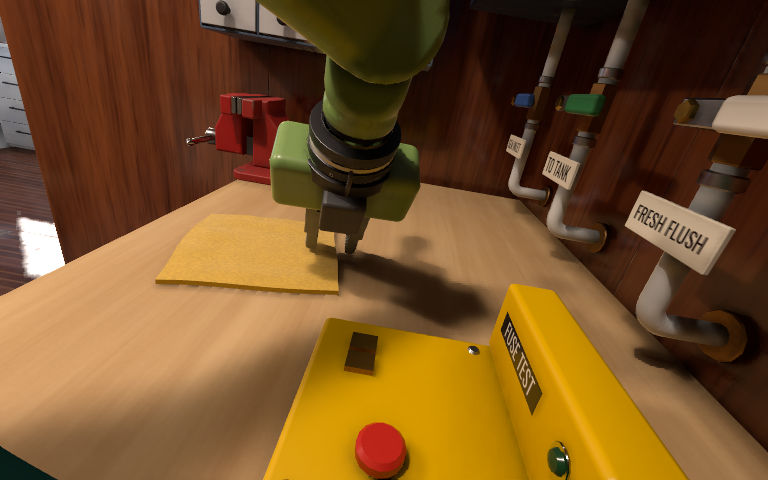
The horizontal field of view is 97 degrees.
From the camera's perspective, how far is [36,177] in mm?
2641

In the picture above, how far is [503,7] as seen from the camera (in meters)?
0.540

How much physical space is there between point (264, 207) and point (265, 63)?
410mm

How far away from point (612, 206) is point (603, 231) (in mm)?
34

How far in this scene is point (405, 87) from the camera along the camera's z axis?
19.2 cm

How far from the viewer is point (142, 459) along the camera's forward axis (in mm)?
157

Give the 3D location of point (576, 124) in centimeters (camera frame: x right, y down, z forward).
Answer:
(31.2, -18.7, 54.7)

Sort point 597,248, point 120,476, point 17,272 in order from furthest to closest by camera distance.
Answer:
point 17,272, point 597,248, point 120,476

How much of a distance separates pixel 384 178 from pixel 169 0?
73.9 centimetres

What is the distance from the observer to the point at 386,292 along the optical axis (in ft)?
1.041

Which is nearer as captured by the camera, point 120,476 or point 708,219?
point 120,476

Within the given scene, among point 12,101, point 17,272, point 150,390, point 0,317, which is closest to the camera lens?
point 150,390

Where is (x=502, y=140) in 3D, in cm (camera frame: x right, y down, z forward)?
(25.4, -21.3, 72.4)

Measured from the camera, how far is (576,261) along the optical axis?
18.17 inches

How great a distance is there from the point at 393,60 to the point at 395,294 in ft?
0.677

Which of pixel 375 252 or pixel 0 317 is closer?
pixel 0 317

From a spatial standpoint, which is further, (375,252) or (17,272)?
(17,272)

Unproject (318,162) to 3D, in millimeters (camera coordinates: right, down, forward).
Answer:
(-45, -53, 231)

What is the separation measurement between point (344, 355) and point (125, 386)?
122 millimetres

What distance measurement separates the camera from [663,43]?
0.382 m

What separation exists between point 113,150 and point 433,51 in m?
0.933

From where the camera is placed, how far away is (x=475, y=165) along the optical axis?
74.9 centimetres

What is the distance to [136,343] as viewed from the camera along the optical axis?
0.217 m
